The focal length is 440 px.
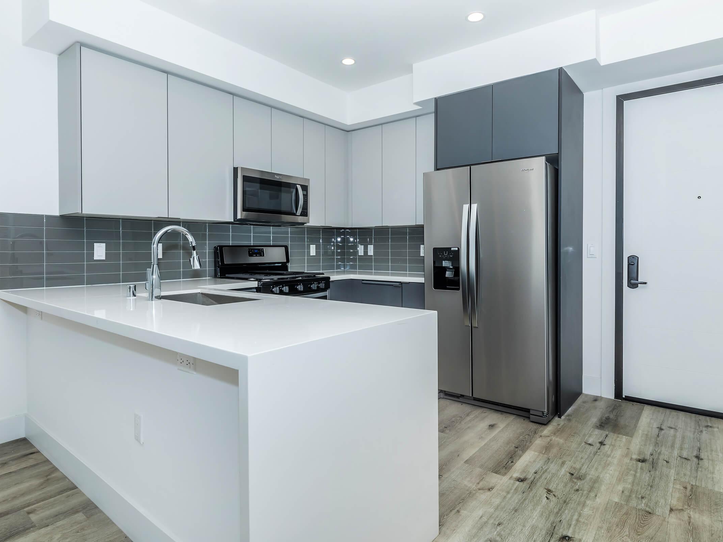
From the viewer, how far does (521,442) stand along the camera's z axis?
2.52 metres

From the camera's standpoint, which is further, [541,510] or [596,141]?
[596,141]

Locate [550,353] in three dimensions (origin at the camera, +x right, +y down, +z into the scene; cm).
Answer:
(120, 52, 281)

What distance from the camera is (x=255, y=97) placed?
3.33 m

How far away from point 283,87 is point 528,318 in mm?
2495

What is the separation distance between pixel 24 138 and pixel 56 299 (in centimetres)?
115

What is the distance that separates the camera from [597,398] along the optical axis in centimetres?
324

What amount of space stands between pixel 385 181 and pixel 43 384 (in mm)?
2924

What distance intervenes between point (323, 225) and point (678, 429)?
2.97 meters

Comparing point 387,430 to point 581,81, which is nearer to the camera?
point 387,430

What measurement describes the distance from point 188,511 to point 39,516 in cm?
91

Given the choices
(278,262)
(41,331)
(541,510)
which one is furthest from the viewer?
(278,262)

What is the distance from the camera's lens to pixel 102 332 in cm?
183

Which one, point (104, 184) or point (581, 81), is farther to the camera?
point (581, 81)

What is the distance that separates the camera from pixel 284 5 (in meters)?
2.61

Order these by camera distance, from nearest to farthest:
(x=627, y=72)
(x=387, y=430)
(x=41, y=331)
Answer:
1. (x=387, y=430)
2. (x=41, y=331)
3. (x=627, y=72)

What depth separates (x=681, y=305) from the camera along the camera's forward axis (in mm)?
2966

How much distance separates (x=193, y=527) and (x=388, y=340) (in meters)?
0.85

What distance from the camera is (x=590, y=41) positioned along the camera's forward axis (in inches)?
107

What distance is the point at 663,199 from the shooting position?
2992mm

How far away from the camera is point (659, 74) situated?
9.76 feet

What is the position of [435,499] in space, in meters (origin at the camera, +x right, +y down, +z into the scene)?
(0.28, 0.87, 1.69)

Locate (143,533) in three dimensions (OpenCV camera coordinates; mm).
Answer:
(-795, 955, 1617)
